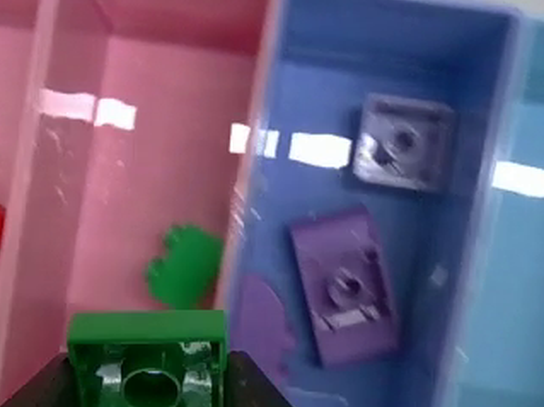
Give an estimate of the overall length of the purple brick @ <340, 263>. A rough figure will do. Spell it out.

Six centimetres

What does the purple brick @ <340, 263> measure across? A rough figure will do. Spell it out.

Three centimetres

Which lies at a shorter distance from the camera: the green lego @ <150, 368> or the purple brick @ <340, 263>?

The green lego

